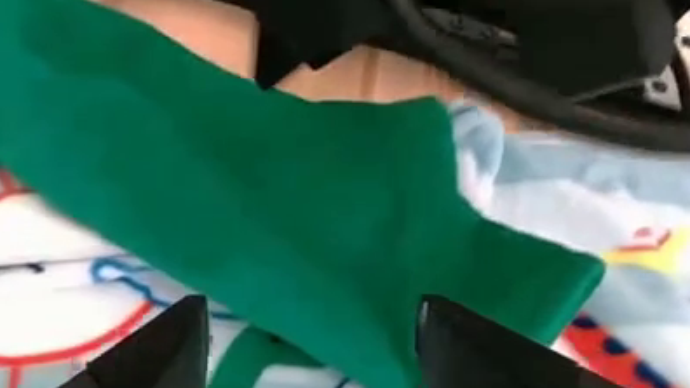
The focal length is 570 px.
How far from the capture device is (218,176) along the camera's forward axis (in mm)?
266

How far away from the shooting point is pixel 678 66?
0.41 meters

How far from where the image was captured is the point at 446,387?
94 millimetres

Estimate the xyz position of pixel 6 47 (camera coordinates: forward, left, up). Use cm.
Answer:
(24.7, 15.8, 6.9)

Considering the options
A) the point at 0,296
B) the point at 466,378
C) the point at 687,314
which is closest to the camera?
the point at 466,378

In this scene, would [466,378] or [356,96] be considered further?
[356,96]

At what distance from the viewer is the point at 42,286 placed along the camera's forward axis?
222 millimetres

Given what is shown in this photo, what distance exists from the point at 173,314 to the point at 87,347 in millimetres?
154

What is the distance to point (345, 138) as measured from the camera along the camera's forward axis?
11.76 inches

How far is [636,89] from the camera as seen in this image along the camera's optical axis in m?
0.40

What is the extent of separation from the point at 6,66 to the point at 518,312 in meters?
0.26

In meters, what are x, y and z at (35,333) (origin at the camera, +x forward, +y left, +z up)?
(0.211, 0.125, -0.056)

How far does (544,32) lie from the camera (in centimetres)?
17.9

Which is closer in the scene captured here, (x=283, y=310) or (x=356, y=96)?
(x=283, y=310)

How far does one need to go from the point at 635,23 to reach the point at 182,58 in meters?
0.20

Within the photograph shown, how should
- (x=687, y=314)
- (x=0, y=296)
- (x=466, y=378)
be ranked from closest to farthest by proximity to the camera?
(x=466, y=378)
(x=0, y=296)
(x=687, y=314)

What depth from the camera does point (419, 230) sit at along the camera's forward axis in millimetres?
282

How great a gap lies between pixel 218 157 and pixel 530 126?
7.88 inches

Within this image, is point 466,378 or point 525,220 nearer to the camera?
point 466,378

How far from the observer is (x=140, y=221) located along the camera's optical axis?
9.50 inches

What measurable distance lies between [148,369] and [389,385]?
0.605 ft

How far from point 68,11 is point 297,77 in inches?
5.17

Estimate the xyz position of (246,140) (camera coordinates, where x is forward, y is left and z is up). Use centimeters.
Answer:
(28.5, 5.0, 2.7)
